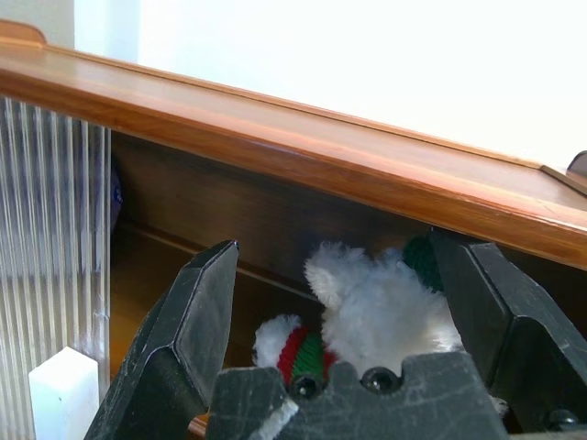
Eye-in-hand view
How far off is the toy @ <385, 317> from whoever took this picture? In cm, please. About 14.6 centimetres.
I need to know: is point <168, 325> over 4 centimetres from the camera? Yes.
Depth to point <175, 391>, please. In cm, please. Roughly 7.0 centimetres.
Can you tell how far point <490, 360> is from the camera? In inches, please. Close to 3.0 inches.
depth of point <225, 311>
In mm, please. It's roughly 97 millimetres from the lens.
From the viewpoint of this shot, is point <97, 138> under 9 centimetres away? No.
